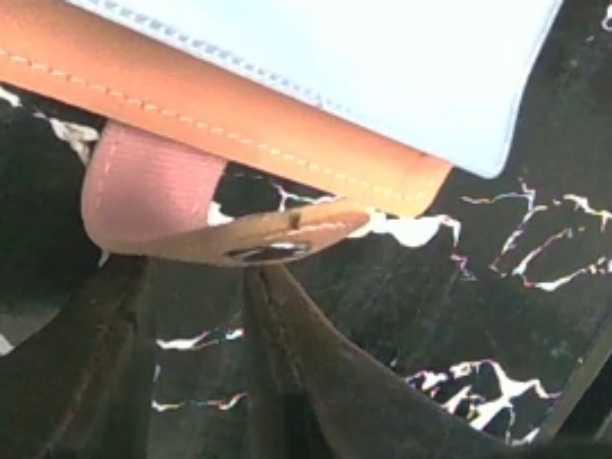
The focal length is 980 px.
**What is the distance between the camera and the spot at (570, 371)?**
239 millimeters

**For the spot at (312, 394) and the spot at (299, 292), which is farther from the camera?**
the spot at (299, 292)

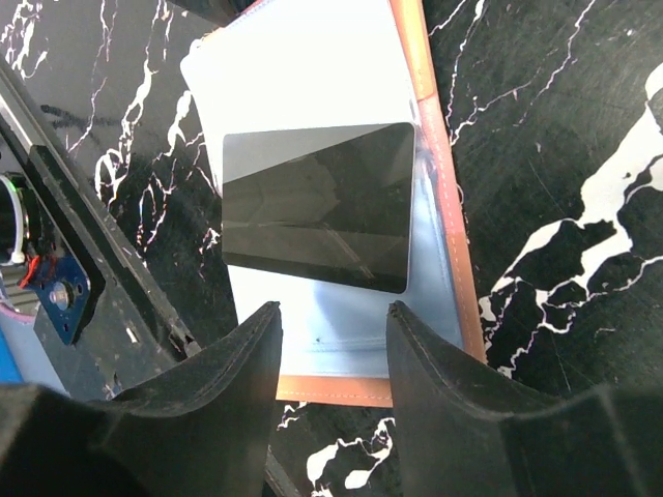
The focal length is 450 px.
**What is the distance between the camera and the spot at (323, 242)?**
163 millimeters

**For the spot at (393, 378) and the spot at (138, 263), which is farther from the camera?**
the spot at (138, 263)

